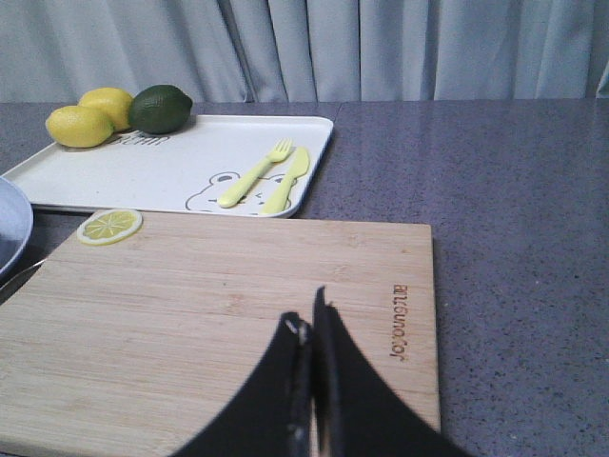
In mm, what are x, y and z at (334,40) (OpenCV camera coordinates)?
(49, -263, 699)

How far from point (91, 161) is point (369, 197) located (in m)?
0.368

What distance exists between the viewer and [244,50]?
0.739m

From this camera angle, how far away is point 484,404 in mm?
280

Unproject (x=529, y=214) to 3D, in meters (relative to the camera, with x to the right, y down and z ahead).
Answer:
(0.215, -0.003, 0.445)

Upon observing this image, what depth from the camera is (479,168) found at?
0.529 metres

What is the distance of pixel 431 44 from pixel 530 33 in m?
0.133

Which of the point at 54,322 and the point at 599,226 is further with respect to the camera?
the point at 599,226

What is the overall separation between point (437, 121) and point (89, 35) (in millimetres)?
581

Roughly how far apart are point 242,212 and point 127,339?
187mm

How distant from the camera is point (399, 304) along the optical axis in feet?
1.088

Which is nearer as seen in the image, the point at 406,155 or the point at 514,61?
the point at 406,155

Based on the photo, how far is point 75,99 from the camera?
85.5cm

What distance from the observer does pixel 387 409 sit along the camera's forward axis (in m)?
0.072

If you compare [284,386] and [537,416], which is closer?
[284,386]

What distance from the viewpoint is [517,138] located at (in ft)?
1.937

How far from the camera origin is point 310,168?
1.796ft
